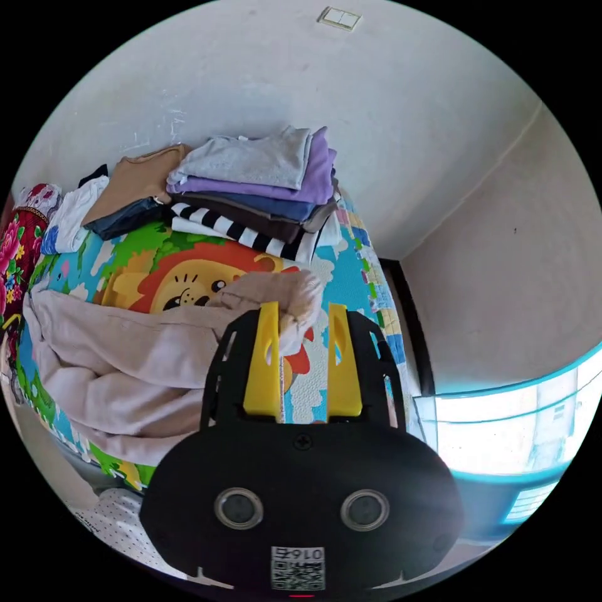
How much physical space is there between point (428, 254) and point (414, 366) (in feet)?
2.578

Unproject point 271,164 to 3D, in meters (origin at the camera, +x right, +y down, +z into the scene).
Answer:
(-0.058, -0.250, 0.253)

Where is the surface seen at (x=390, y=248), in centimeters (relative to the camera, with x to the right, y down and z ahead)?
(58.0, -37.7, 105.5)

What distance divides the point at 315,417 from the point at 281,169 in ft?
1.355

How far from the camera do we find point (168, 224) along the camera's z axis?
329 mm

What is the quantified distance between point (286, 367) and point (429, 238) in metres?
1.188

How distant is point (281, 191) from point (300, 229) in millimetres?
80

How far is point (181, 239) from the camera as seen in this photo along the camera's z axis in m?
0.322

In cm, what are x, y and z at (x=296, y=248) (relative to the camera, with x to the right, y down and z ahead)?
(-1.5, -11.0, 33.1)

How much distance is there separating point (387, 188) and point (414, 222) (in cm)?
33.6

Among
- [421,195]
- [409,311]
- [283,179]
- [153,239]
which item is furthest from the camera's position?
[409,311]

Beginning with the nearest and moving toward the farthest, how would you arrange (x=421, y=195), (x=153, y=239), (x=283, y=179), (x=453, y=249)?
(x=283, y=179)
(x=153, y=239)
(x=421, y=195)
(x=453, y=249)

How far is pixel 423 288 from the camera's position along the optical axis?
3.355 feet

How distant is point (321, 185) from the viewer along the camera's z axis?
0.862 feet

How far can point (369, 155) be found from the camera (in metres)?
0.481

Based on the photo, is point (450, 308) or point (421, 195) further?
point (450, 308)

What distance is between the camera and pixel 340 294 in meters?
0.349

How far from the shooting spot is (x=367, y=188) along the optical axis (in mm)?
626

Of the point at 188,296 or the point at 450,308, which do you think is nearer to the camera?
the point at 188,296

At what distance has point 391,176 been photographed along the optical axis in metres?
0.564

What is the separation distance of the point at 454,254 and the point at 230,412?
47.16 inches

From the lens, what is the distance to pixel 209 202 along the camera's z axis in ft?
0.946

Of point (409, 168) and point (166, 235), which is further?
point (409, 168)
